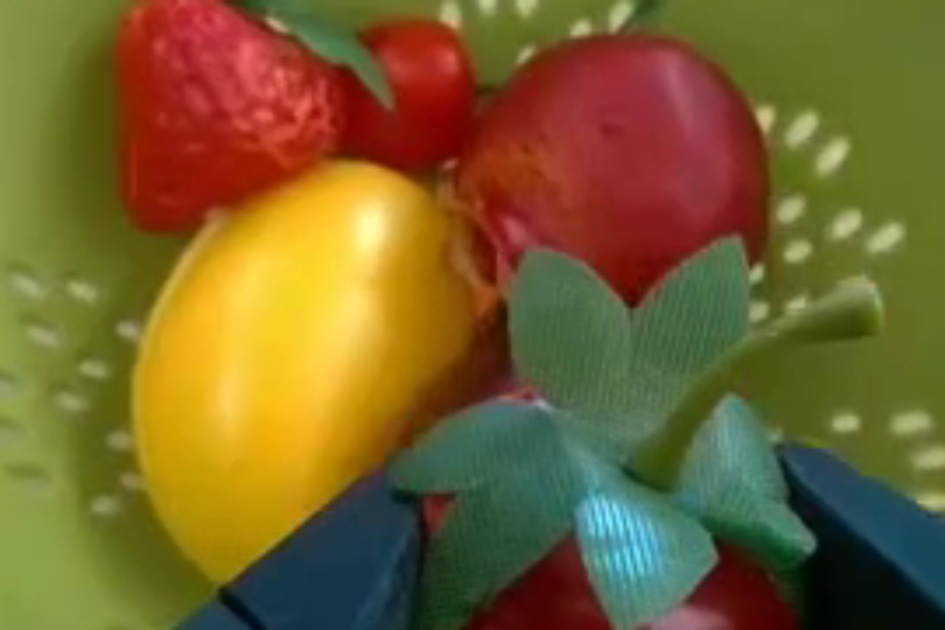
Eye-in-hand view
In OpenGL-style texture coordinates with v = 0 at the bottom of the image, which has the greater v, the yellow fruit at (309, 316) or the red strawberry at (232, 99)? The red strawberry
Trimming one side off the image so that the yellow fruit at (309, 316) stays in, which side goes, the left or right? Right
